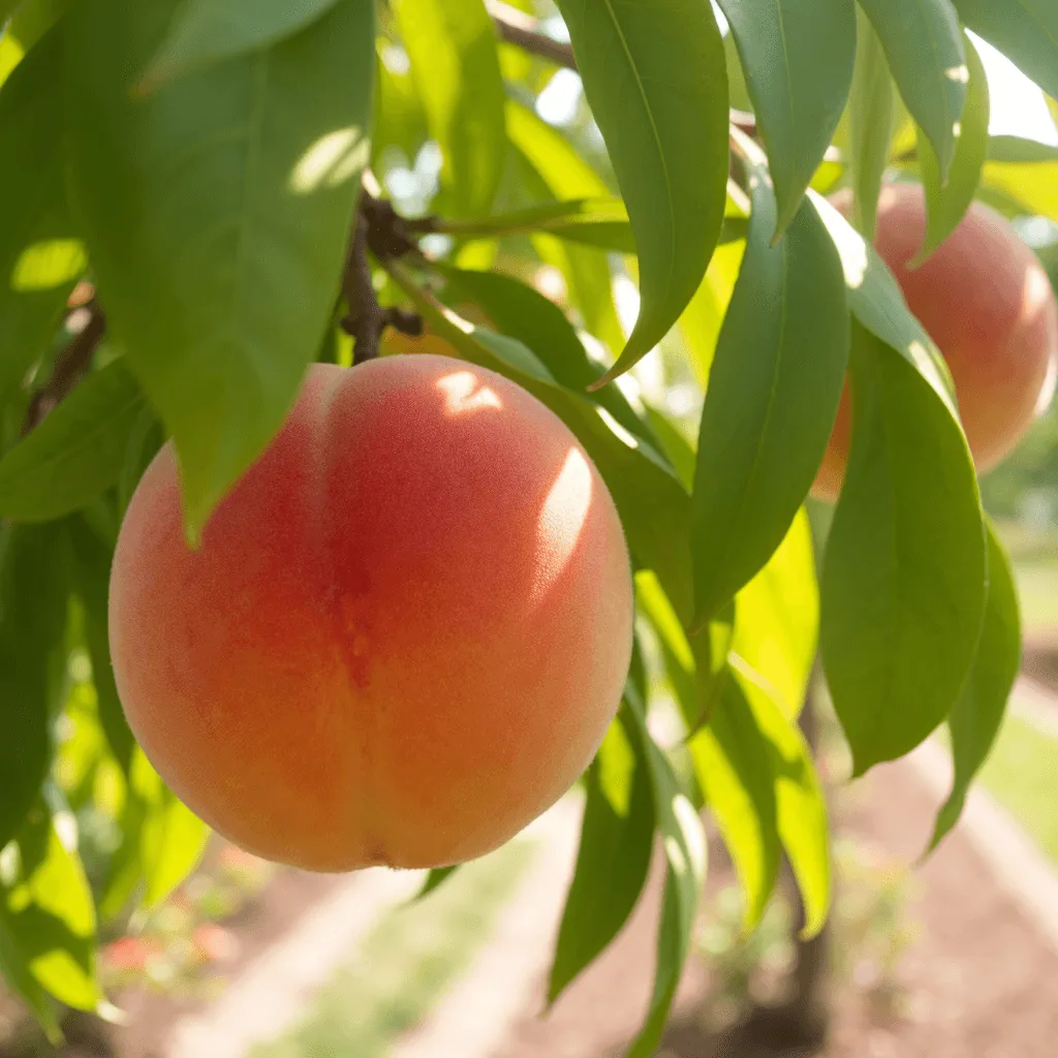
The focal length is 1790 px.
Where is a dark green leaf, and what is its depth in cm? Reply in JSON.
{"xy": [766, 399], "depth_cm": 26.3}
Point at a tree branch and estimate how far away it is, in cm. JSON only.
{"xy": [68, 367], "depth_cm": 36.0}
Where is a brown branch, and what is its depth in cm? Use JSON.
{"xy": [359, 275], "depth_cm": 29.0}
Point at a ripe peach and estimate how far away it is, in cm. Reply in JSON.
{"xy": [381, 622], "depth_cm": 22.9}
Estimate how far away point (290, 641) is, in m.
0.229
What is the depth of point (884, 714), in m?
0.279
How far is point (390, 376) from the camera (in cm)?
24.7
